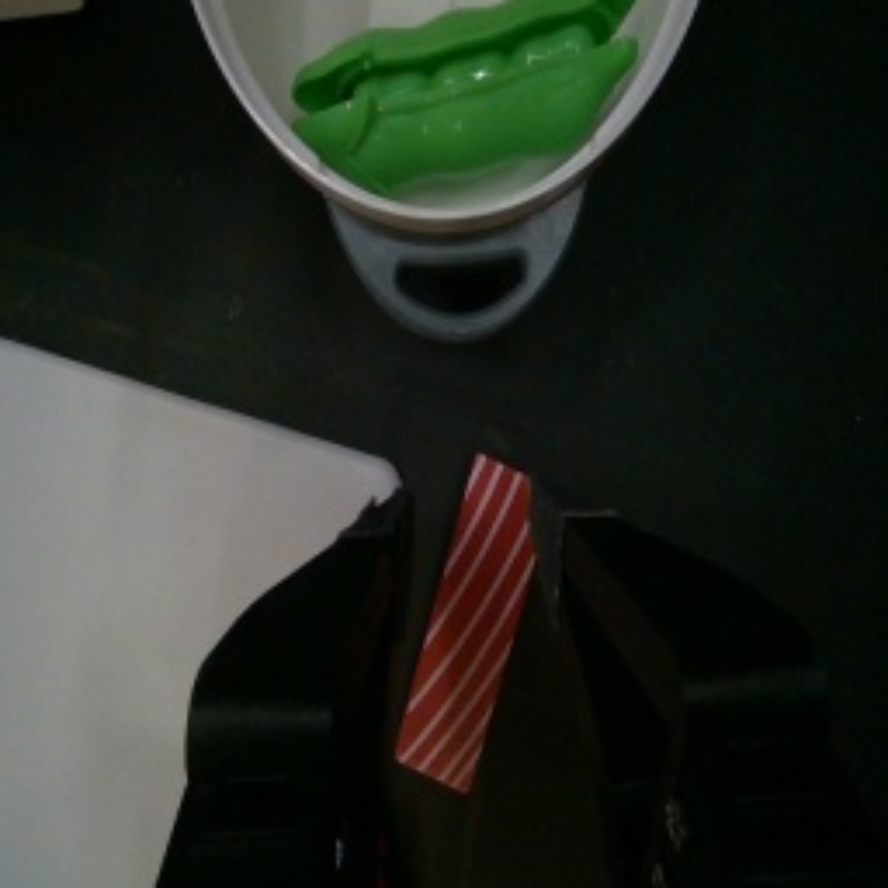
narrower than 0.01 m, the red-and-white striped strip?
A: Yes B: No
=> B
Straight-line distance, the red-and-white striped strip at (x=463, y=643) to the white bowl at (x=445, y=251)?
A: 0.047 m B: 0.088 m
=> B
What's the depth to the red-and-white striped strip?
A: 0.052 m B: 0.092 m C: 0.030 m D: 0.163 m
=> D
